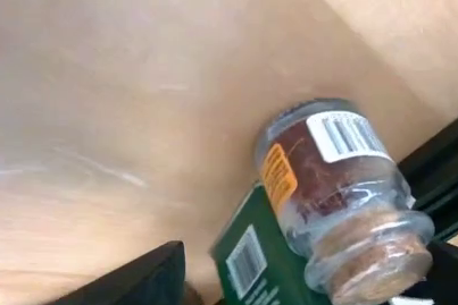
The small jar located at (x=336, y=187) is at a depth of 10.3 centimeters.
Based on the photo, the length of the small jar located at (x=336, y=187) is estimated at 6.5 centimeters.
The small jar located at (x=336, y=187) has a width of 3.9 centimeters.
